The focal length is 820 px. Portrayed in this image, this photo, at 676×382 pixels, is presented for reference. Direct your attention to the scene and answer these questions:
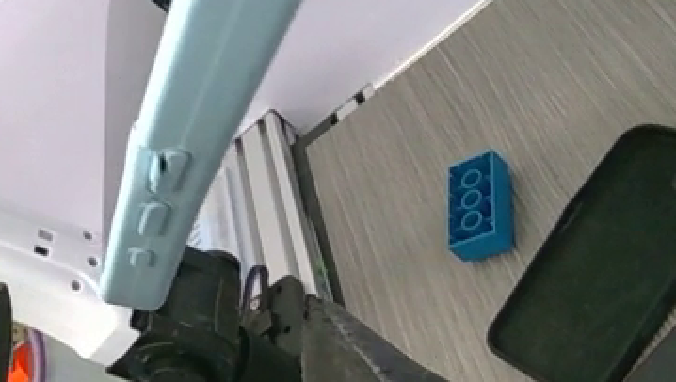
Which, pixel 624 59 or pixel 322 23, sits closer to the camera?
pixel 624 59

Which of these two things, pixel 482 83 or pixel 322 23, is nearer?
pixel 482 83

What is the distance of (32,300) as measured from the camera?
1.350 feet

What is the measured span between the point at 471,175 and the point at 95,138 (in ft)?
1.233

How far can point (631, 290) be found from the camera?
1.444 ft

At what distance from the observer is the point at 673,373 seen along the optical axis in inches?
15.92

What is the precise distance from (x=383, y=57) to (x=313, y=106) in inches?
3.04

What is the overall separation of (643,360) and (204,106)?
1.222 feet

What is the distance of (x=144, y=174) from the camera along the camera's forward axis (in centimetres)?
10.3

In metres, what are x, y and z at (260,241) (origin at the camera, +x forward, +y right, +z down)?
(0.678, -0.066, 0.042)

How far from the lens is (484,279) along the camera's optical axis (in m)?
0.512

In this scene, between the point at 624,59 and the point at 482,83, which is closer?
the point at 624,59

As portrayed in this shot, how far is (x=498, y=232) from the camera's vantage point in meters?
0.499

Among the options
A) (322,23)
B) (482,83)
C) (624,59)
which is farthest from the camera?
(322,23)

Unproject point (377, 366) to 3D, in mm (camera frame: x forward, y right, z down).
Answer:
(108, 5, 23)

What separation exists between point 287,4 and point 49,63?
26.11 inches

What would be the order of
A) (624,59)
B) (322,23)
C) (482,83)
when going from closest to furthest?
(624,59)
(482,83)
(322,23)

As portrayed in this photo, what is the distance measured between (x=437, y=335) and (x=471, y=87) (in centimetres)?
19.5

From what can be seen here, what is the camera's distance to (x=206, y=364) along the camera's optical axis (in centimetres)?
45.9

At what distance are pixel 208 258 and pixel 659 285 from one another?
9.33 inches

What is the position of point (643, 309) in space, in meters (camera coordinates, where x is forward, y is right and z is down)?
(0.430, 0.144, 0.058)

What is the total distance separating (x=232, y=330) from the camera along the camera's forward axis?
0.477 metres

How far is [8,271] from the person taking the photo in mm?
402
